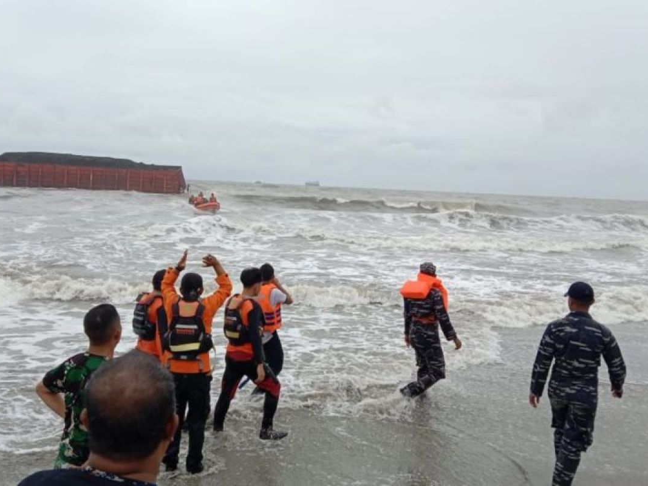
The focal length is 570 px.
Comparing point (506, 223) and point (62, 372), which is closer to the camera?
point (62, 372)

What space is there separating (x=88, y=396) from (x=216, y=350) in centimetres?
722

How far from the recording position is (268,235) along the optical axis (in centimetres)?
2367

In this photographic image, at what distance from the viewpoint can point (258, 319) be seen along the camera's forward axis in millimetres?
5185

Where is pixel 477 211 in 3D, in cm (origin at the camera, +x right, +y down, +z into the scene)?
(1172, -243, 4389)

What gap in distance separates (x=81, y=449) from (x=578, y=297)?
3.71m

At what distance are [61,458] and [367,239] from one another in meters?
20.9

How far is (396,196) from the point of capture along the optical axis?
75902 millimetres

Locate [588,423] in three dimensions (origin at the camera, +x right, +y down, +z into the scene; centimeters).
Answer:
(205, 140, 447)

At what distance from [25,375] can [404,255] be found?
15.1m

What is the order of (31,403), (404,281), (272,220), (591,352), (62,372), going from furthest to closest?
(272,220)
(404,281)
(31,403)
(591,352)
(62,372)

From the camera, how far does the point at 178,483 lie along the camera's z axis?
4584 mm

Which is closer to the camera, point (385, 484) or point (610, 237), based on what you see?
point (385, 484)

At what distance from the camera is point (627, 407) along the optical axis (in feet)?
22.6

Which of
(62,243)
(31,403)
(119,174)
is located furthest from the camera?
(119,174)

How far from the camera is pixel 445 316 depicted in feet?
21.5

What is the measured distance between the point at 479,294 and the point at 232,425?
31.0ft

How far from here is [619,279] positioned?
1725 cm

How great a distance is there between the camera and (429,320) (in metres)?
6.72

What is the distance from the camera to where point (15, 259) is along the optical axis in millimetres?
15239

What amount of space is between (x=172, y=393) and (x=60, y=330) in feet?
29.5

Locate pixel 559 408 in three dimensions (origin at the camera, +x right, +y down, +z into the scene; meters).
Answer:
(1.87, 1.31, 4.58)

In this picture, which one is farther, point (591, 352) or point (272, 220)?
point (272, 220)
